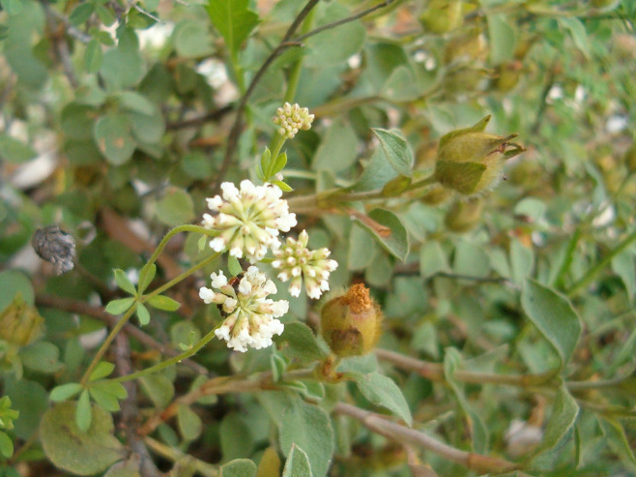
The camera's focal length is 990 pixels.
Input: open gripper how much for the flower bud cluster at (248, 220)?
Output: 1.2 cm
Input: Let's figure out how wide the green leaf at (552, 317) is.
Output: 0.8 cm
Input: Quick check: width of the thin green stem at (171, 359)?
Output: 0.1 cm
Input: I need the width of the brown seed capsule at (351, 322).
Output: 0.9 cm
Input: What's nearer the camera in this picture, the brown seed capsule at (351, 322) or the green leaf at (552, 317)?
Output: The brown seed capsule
